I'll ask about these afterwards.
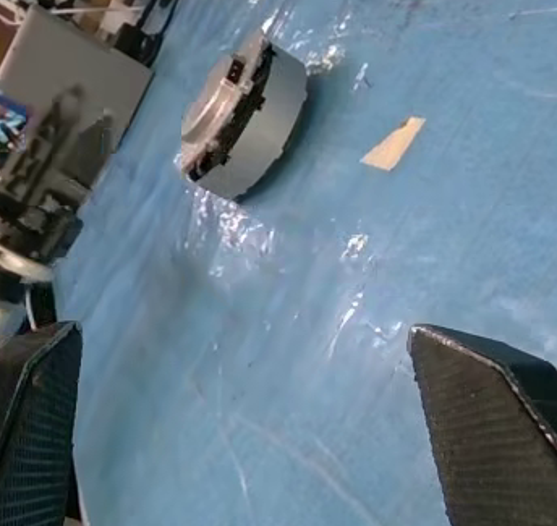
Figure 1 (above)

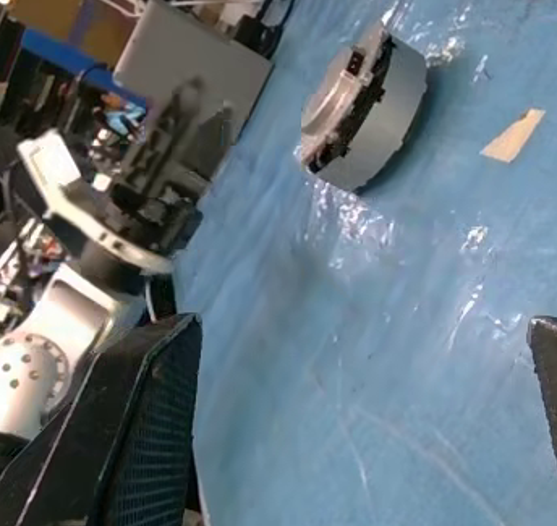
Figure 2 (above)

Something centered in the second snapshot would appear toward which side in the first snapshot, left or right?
left
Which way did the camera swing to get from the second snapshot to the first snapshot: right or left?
right
